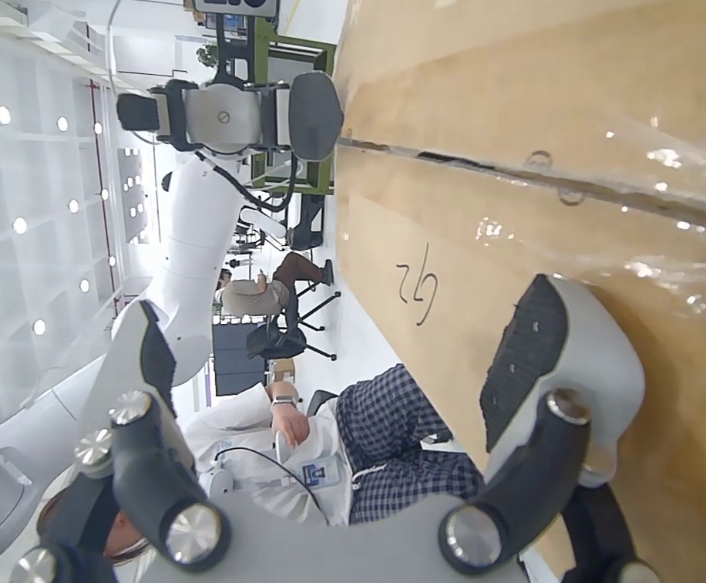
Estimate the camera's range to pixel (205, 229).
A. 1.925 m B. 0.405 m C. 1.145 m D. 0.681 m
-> B
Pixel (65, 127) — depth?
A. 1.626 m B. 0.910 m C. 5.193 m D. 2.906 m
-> C
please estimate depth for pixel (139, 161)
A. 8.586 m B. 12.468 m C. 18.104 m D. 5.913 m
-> D
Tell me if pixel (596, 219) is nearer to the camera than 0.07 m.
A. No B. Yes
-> A
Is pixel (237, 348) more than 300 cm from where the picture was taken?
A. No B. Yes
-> B
